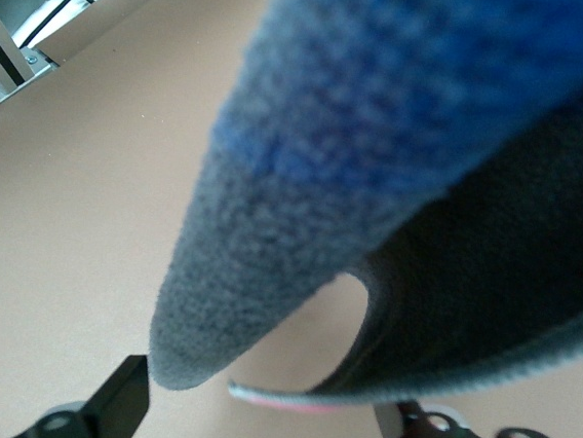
[request] Looking at this photo, what's the depth of point (169, 233)? Tell me briefly.
[reply] Depth: 42.0 centimeters.
[request] please estimate depth for point (120, 169)
Tell me briefly.
[reply] Maybe 43.3 centimeters.
[request] Point (580, 155) and point (409, 348): which is further from the camera? Tell me briefly.
[reply] Point (409, 348) is farther.
[request] Depth to point (300, 159), please. Tell me briefly.
[reply] 7.1 centimeters, roughly.
